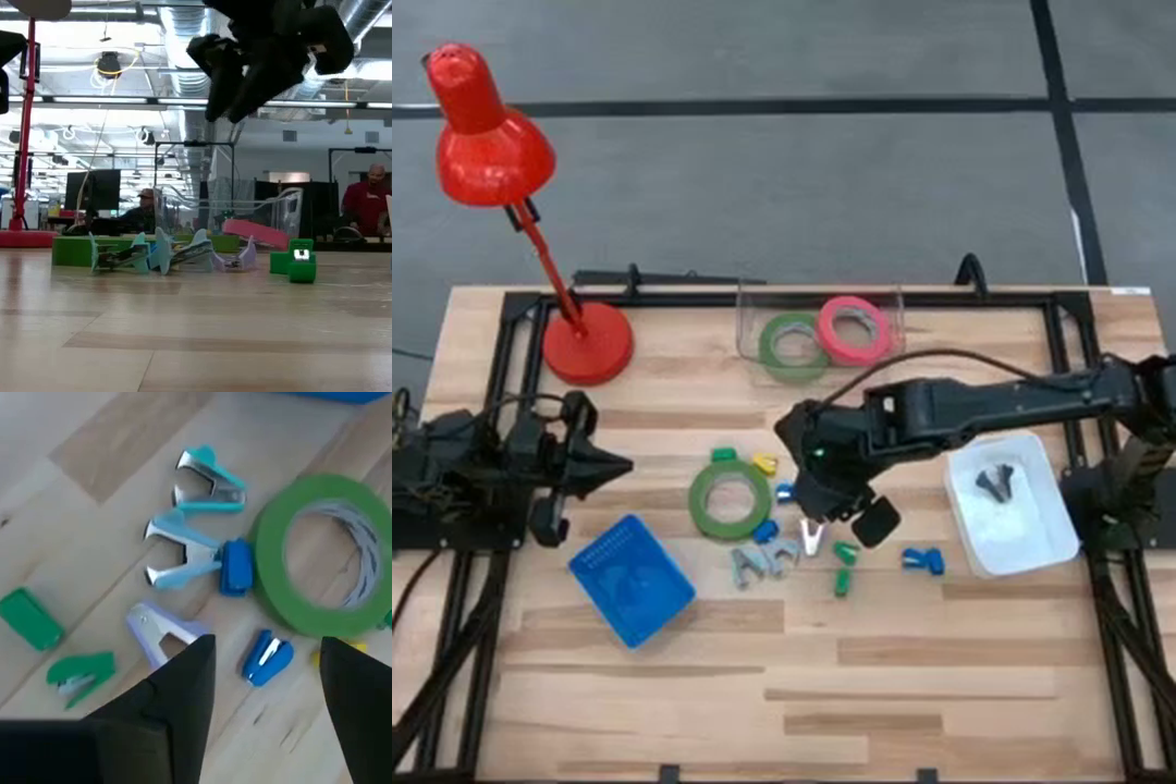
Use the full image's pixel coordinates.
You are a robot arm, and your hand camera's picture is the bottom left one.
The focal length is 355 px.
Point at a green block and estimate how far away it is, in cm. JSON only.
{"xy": [30, 619], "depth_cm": 20.3}
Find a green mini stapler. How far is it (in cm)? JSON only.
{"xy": [82, 675], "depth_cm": 21.5}
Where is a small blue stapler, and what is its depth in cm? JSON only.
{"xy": [267, 657], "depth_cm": 24.7}
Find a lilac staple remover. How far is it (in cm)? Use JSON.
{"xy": [164, 628], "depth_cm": 23.1}
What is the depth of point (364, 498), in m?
0.266
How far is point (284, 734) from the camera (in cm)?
26.2
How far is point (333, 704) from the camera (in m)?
0.094
